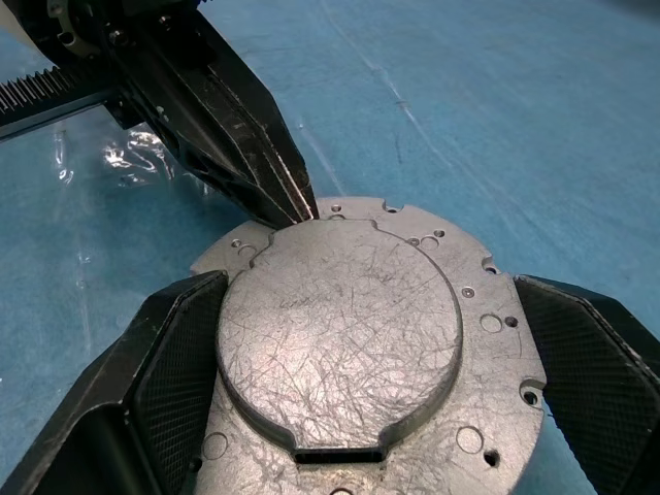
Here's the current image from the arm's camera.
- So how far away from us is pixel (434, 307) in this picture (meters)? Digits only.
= 0.086
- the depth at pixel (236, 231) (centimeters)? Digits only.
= 11.2
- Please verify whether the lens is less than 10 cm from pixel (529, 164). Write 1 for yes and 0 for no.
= 0
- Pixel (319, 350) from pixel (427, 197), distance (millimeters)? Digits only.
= 119
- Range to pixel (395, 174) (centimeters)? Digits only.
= 18.8
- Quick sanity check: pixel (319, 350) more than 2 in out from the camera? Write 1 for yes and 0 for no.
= 1
